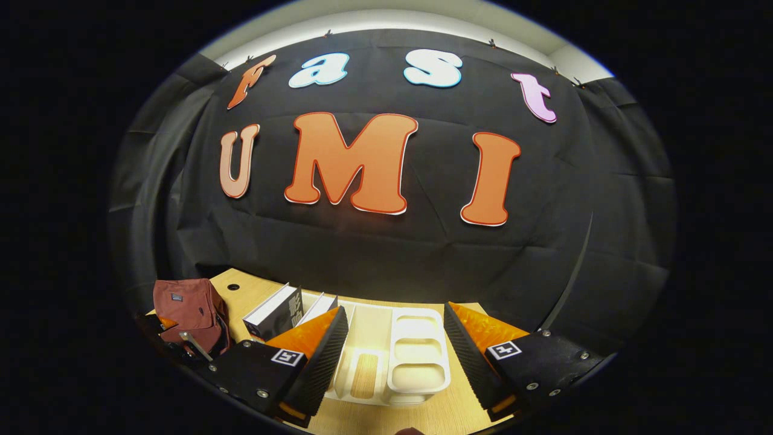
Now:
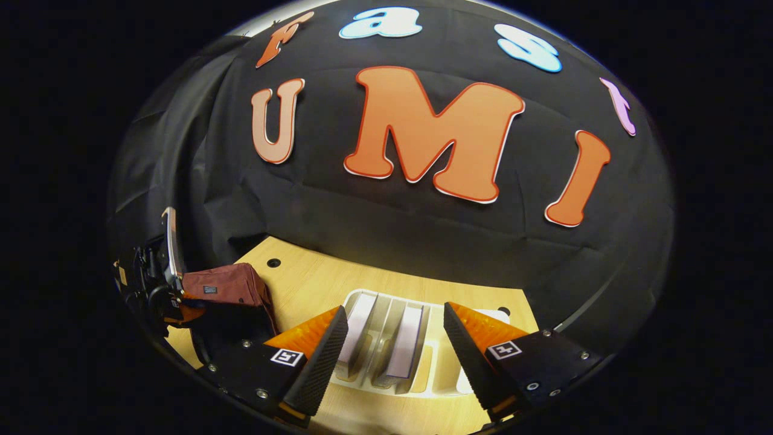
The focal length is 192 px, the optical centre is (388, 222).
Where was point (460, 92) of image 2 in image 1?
[365, 125]
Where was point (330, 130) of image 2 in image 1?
[274, 167]
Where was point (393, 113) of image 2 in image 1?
[318, 150]
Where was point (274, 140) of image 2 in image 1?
[235, 177]
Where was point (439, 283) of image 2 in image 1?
[386, 303]
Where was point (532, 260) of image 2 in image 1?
[472, 266]
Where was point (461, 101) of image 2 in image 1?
[365, 132]
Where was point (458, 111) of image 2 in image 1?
[363, 141]
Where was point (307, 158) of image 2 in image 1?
[259, 192]
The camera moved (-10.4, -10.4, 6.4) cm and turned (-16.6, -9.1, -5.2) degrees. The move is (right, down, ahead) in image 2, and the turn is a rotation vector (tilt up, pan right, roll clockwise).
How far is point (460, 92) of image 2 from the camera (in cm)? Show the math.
In image 1: (365, 125)
Lens distortion: too large to triangulate
Depth: about 26.9 cm
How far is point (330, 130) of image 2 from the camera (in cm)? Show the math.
In image 1: (274, 167)
Lens distortion: too large to triangulate
Depth: about 38.2 cm
